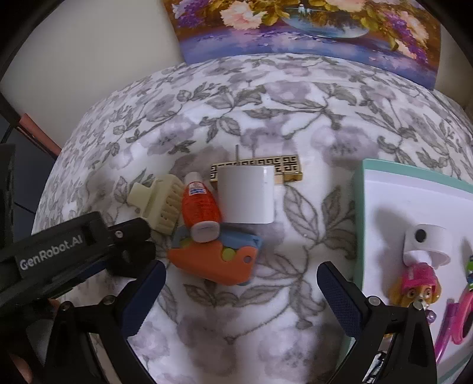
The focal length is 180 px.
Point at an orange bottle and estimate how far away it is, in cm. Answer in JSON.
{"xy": [201, 212], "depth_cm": 12.6}
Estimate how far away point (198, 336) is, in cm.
12.5
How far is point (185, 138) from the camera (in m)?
0.21
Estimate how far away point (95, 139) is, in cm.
29.7
